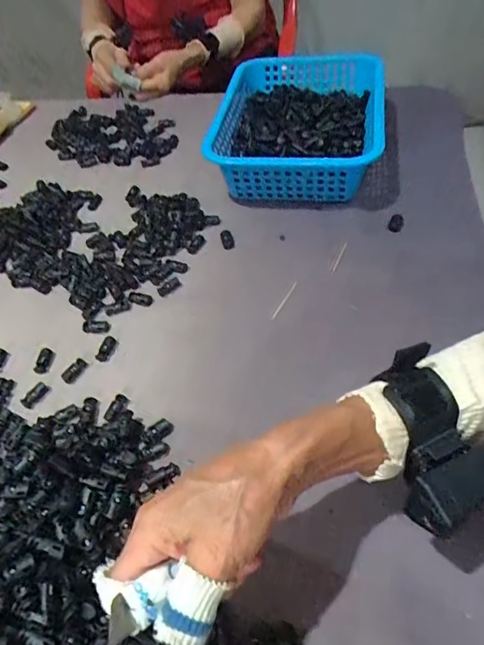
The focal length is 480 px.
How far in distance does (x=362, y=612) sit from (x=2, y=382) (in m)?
0.387

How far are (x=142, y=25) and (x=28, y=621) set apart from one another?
1.079 metres

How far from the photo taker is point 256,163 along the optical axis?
0.583m

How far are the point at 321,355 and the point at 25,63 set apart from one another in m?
1.141

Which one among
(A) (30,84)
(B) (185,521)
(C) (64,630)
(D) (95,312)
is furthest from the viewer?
(A) (30,84)

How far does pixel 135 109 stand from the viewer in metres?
0.846

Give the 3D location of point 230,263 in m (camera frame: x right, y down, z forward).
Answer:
(-0.014, -0.073, 0.594)

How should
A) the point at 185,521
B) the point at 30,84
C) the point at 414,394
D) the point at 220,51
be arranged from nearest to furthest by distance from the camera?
the point at 185,521
the point at 414,394
the point at 220,51
the point at 30,84

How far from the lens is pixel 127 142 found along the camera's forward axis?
30.04 inches

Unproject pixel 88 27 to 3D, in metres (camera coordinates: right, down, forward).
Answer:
(-0.345, -0.664, 1.077)

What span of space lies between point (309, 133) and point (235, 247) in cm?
19.1

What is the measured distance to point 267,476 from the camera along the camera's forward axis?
9.81 inches

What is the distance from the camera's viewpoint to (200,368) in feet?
1.958

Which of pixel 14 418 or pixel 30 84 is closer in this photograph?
pixel 14 418

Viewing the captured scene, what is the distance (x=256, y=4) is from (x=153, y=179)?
17.97 inches

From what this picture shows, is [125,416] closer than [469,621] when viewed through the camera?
No

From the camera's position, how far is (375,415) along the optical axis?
0.275m

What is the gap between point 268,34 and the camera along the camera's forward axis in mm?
949

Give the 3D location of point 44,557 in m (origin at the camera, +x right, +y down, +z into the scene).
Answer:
(-0.138, 0.164, 0.334)

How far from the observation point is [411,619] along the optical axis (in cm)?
32.0

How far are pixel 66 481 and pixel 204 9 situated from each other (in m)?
0.879

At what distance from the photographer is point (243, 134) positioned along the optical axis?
66.2 centimetres

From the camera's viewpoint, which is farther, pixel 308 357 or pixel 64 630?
pixel 308 357
